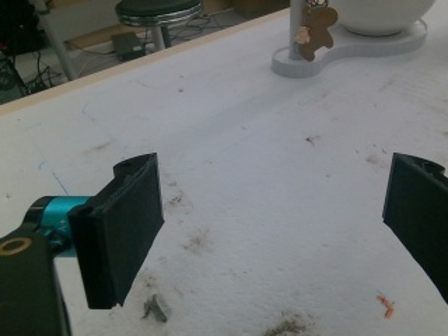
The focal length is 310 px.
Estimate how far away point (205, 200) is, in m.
0.208
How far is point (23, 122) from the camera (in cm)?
29.6
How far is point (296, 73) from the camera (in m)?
0.338
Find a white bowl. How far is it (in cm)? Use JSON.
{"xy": [375, 17], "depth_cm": 35.1}
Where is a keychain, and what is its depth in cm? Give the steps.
Pixel: (319, 16)
Endpoints: (299, 27), (328, 32)
Apparent size = sqrt((328 - 299)**2 + (32 - 27)**2) = 29 px
Physical size ~ 3.1 cm
Distance from the camera = focal length * physical size / apparent size = 310 * 3.1 / 29 = 33.1 cm
